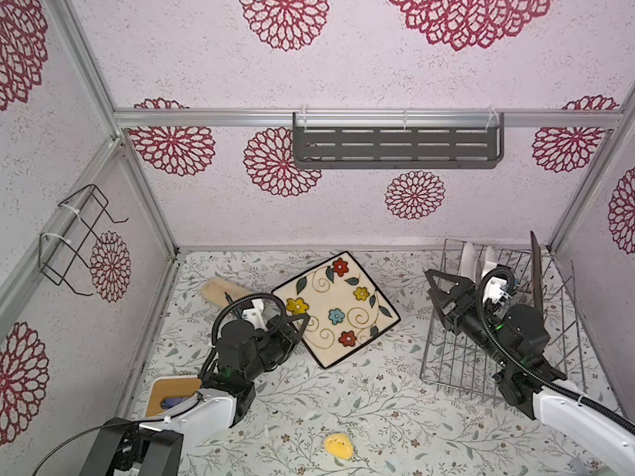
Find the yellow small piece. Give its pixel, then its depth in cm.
(338, 444), 84.3 cm
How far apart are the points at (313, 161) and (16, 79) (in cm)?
59.8
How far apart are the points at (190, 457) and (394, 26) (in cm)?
97.7
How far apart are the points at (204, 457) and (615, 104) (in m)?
1.22
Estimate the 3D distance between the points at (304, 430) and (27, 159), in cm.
73.7
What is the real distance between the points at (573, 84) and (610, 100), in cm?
10.8
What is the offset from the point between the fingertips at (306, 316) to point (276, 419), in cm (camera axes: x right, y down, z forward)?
-7.1, 23.2, 3.9
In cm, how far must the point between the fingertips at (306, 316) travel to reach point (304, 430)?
25.3
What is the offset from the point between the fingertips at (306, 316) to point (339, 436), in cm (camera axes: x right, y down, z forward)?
7.2, 25.3, -0.5
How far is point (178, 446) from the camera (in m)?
0.47
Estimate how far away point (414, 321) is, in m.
1.08
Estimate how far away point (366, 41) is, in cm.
83.1
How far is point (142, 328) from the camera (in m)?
1.11
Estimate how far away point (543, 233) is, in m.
1.24
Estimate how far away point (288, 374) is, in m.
0.98
